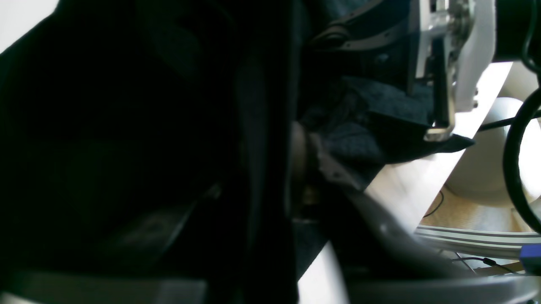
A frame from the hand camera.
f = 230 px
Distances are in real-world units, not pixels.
- Q: distance between the point at [12, 29] and the point at [407, 168]? A rough figure will do.
- Around 29 cm.
- Q: distance between the point at [381, 185] and the point at [495, 77]? A rough figure will do.
- Around 23 cm.
- Q: distance between the point at [418, 173] and the point at [17, 27]? A rough figure will do.
- Around 30 cm.
- Say which is more distant from the camera: the point at [418, 173] or the point at [12, 29].
- The point at [418, 173].
- Estimate the camera's range to the point at [426, 171]. A rough figure will do.
- Around 21 cm.
